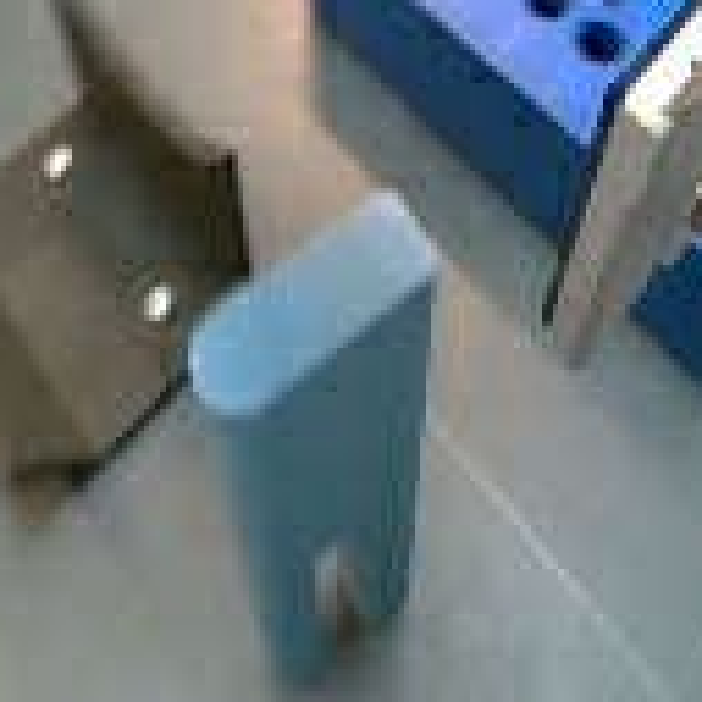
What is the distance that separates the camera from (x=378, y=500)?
23.3cm

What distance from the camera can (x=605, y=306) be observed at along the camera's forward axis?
0.122 meters

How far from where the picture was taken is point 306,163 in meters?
0.380

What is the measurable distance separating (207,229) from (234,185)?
1.46 inches

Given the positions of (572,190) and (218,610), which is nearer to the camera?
(218,610)

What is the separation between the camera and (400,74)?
0.384 m

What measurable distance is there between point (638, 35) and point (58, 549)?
0.869 ft

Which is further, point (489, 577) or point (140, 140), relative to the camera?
point (140, 140)

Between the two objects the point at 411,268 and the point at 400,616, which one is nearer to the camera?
the point at 411,268

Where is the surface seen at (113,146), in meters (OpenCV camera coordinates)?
(-0.104, -0.067, 0.374)

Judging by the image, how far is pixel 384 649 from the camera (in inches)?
11.76

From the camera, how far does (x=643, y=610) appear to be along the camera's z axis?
0.993ft

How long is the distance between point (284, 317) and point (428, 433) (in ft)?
0.542

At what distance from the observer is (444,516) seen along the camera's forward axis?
0.316 metres

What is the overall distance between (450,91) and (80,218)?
0.530 ft

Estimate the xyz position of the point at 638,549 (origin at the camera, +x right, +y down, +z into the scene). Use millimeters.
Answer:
(101, 52, 311)

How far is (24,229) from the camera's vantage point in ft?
1.178

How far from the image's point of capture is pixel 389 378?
7.57 inches

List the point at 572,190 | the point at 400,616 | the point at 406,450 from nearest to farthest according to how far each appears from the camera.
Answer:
the point at 406,450
the point at 400,616
the point at 572,190

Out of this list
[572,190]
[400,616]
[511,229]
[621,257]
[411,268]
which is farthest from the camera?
[511,229]

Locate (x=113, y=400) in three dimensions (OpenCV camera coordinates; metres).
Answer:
(-0.090, 0.014, 0.328)

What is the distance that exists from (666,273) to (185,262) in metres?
0.186

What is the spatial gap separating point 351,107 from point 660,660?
0.700 feet
